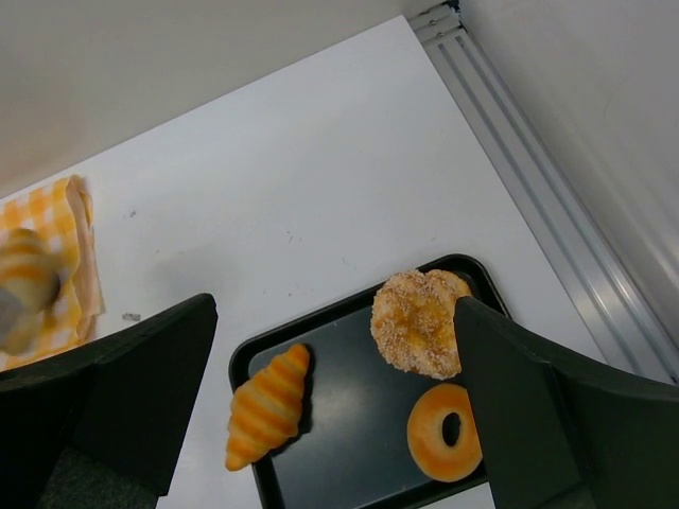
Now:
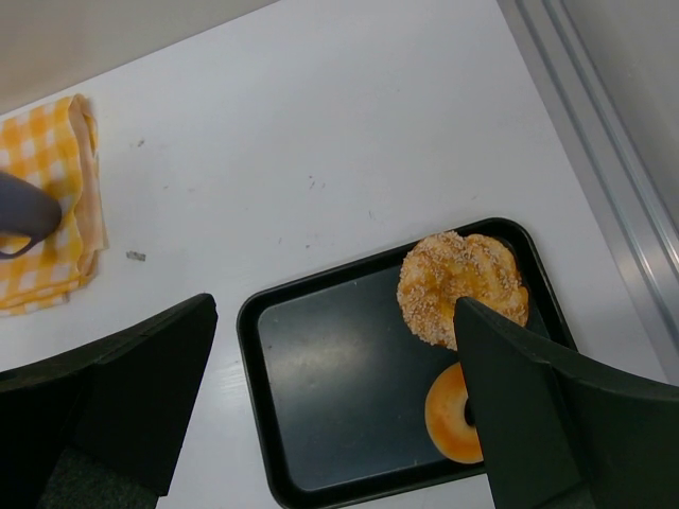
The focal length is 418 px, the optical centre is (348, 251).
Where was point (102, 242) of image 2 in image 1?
[99, 307]
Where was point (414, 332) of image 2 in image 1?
[388, 362]
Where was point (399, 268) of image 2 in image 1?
[371, 306]
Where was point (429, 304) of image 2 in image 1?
[399, 335]
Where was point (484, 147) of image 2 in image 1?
[438, 194]
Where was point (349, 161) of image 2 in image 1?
[322, 216]
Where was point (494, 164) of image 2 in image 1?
[448, 208]
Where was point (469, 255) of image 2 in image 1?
[430, 288]
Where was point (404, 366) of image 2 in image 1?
[385, 396]
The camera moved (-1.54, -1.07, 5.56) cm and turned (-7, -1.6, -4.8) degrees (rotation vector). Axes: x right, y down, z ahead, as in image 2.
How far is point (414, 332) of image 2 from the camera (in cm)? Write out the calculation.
In image 1: (388, 362)
Lens distortion: small
With the camera's turn undone = (388, 362) rotated by (7, 1.6, 4.8) degrees = (392, 312)
Shift in x = 392 - 414 = -22 px
Pixels from centre = 392 - 348 = 44 px
Depth = (focal length * move right - pixels from centre * move ahead) / shift = (418 * (-1.54) - 44 * 5.56) / (-22) = (-643.72 - 244.64) / (-22) = -888.36 / (-22) = 40.4 cm
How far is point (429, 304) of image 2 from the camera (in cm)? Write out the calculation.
In image 1: (399, 335)
Lens distortion: small
With the camera's turn undone = (399, 335) rotated by (7, 1.6, 4.8) degrees = (405, 288)
Shift in x = 405 - 429 = -24 px
Pixels from centre = 405 - 348 = 57 px
Depth = (focal length * move right - pixels from centre * move ahead) / shift = (418 * (-1.54) - 57 * 5.56) / (-24) = (-643.72 - 316.92) / (-24) = -960.64 / (-24) = 40.0 cm
